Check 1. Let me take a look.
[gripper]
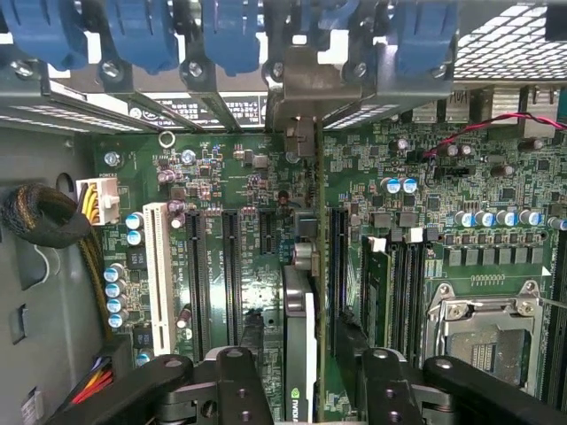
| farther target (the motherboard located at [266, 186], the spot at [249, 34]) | motherboard located at [266, 186] |
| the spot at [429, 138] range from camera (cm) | 19.9 |
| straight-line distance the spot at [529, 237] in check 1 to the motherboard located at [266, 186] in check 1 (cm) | 16.3 |
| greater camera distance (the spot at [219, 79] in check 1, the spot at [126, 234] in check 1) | spot at [126, 234] in check 1 |
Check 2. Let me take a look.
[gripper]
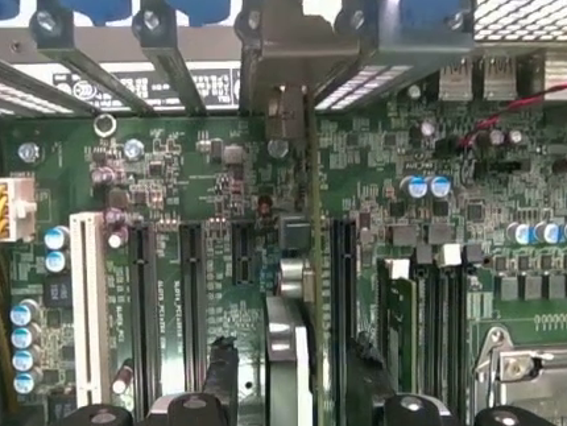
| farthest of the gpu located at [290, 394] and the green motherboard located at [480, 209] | green motherboard |
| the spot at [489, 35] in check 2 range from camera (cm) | 17.4 |
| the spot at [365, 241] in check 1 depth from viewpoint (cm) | 20.2 |
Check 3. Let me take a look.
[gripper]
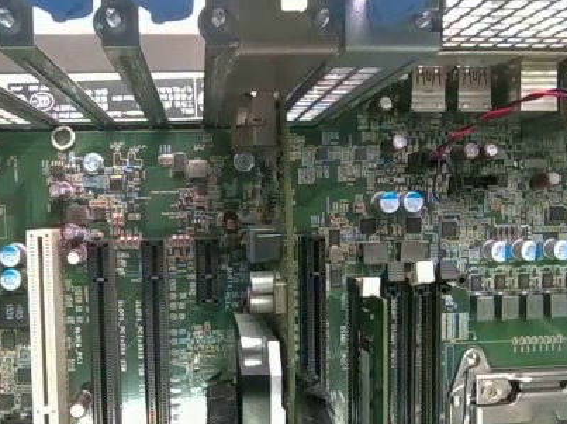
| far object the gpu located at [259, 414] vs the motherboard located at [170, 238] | motherboard |
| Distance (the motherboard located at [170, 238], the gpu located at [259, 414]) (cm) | 9.9 |
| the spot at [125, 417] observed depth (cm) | 21.1 |
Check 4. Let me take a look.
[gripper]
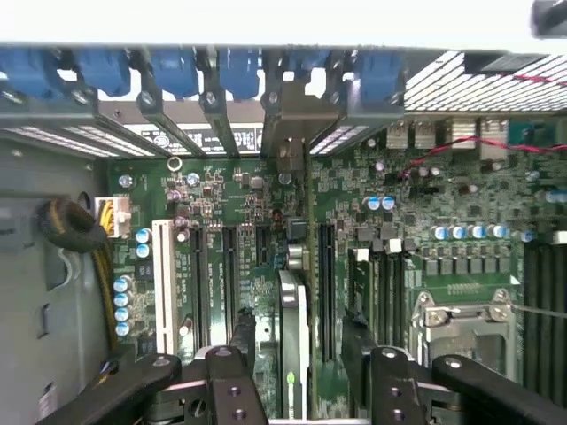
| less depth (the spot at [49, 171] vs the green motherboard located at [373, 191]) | spot at [49, 171] |
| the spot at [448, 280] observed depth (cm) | 23.5 |
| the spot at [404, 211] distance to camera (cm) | 23.2 |
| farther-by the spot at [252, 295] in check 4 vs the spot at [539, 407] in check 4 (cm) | 14.8 |
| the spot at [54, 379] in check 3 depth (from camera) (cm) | 19.6 |
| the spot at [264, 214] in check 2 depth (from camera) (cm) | 21.3 |
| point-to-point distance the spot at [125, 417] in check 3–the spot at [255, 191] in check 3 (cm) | 10.3 |
